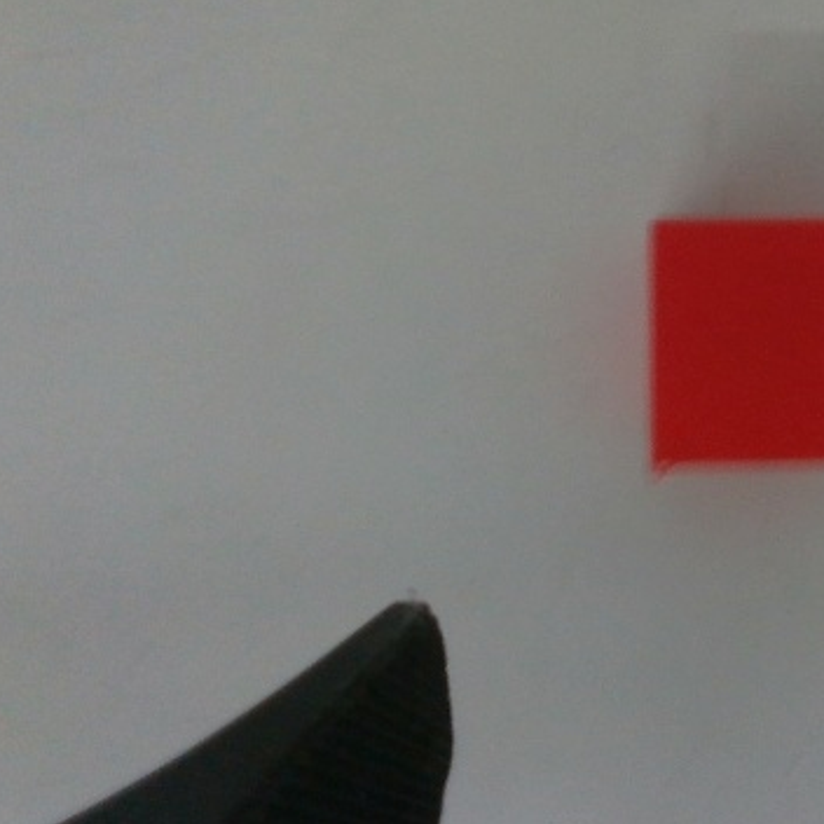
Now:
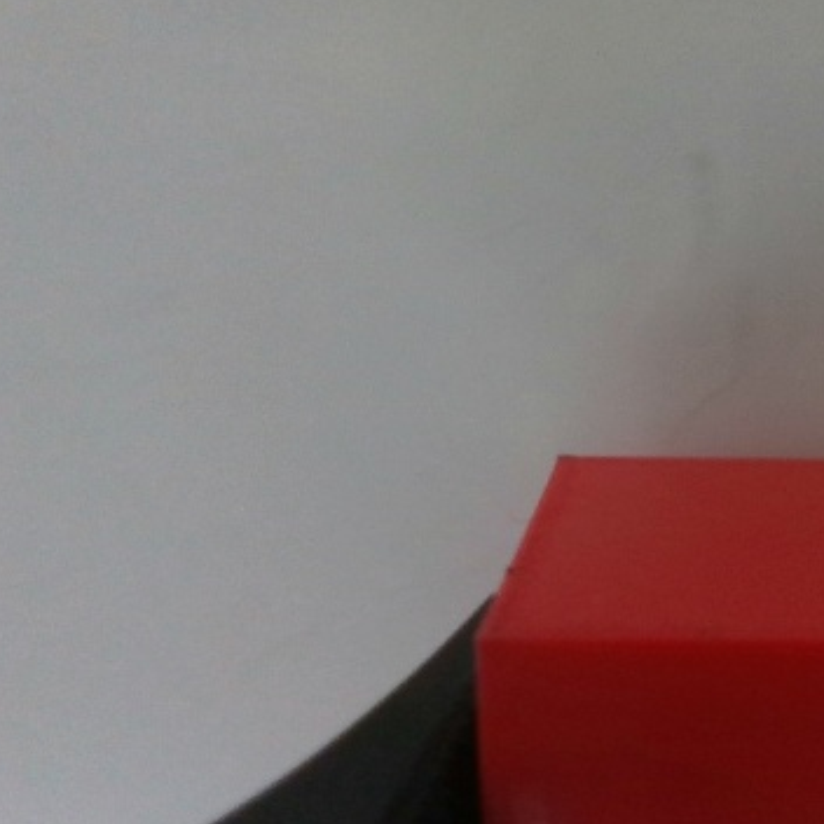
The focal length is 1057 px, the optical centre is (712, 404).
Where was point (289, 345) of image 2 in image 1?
[452, 209]
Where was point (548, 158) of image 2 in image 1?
[604, 111]
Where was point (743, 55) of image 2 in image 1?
[711, 61]
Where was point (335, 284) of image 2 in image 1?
[481, 176]
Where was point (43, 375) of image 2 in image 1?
[311, 220]
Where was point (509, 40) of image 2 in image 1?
[587, 48]
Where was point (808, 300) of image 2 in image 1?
[743, 197]
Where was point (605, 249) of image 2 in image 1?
[632, 163]
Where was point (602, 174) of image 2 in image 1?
[633, 121]
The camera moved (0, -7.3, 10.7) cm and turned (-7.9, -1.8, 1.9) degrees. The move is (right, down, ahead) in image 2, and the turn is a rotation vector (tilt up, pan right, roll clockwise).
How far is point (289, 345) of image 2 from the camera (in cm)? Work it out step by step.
Same point in image 1: (452, 209)
Lens distortion: small
With the camera's turn undone = (452, 209) rotated by (7.9, 1.8, -1.9) degrees = (470, 64)
Disparity in y = 64 - 345 = -281 px
Pixels from centre = 64 - 404 = -340 px
Depth = (focal length * move down - pixels from centre * move ahead) / disparity = (1057 * (-7.3) - (-340) * 10.7) / (-281) = (-7716.1 - (-3638)) / (-281) = -4078.1 / (-281) = 14.5 cm
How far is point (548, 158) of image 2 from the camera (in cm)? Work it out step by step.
Same point in image 1: (604, 111)
Lens distortion: small
With the camera's turn undone = (604, 111) rotated by (7.9, 1.8, -1.9) degrees = (620, -49)
Disparity in y = -49 - 158 = -207 px
Pixels from centre = -49 - 404 = -453 px
Depth = (focal length * move down - pixels from centre * move ahead) / disparity = (1057 * (-7.3) - (-453) * 10.7) / (-207) = (-7716.1 - (-4847.1)) / (-207) = -2869 / (-207) = 13.9 cm
